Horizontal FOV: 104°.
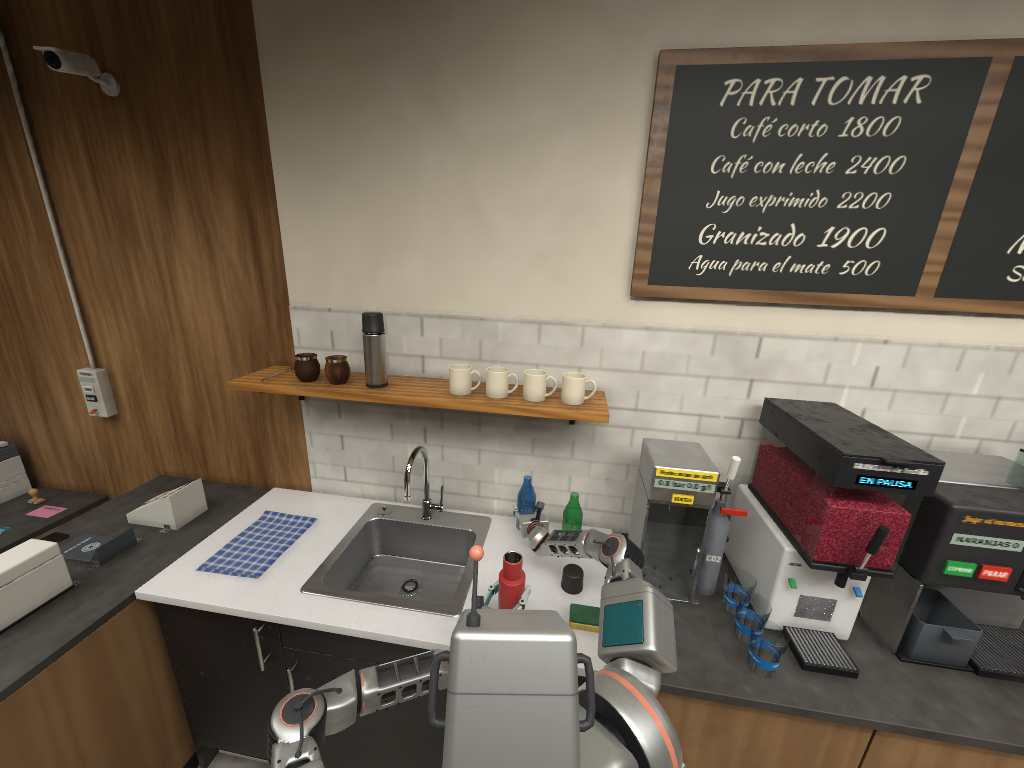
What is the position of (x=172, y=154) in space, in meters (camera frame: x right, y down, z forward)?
(-1.259, -0.851, 1.483)

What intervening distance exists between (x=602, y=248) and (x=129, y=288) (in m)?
1.94

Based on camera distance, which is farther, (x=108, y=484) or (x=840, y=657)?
(x=108, y=484)

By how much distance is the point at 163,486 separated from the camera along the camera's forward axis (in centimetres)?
184.3

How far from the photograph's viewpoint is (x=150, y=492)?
1794 millimetres

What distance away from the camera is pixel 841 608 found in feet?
3.81

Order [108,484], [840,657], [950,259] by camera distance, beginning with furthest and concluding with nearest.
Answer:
[108,484] → [950,259] → [840,657]

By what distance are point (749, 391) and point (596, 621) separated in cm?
92.3

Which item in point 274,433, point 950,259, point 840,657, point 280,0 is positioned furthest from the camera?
point 274,433

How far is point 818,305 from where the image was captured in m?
1.30

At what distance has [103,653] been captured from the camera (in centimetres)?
119.9

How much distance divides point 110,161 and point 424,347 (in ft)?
4.56

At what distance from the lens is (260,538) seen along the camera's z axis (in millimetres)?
1512

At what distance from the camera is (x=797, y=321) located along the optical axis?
1.33 m

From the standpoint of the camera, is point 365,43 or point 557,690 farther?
point 365,43

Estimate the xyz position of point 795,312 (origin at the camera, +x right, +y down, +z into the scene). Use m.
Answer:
(0.936, -0.236, 1.320)

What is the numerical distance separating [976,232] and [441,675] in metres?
1.88

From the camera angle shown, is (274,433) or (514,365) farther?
(274,433)

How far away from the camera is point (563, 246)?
137.0 centimetres

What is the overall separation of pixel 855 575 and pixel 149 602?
2110 millimetres

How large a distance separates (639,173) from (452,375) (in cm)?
88.8

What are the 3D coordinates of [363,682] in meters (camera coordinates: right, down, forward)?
(-0.304, 0.611, 0.818)

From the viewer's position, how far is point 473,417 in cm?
159.8
